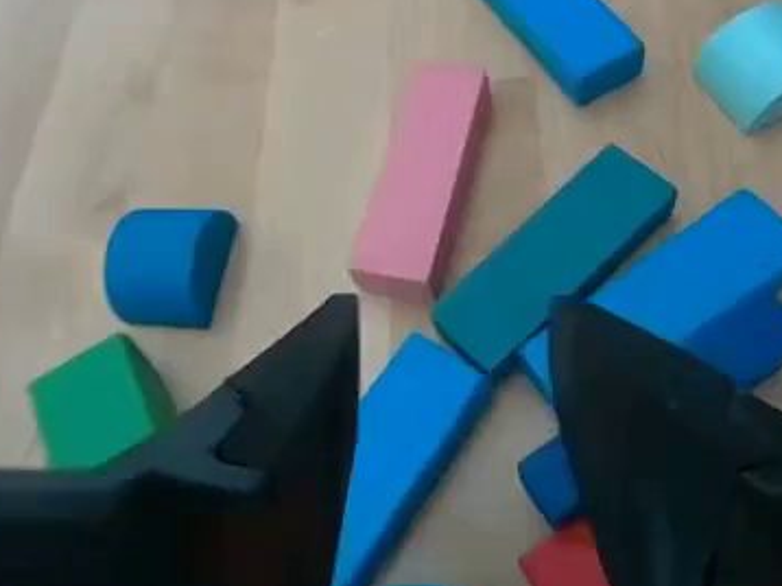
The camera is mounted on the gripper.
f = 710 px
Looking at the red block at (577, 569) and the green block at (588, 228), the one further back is the green block.
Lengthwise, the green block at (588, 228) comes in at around 0.073 m.
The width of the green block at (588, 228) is 0.025 m.
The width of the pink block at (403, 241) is 0.025 m.
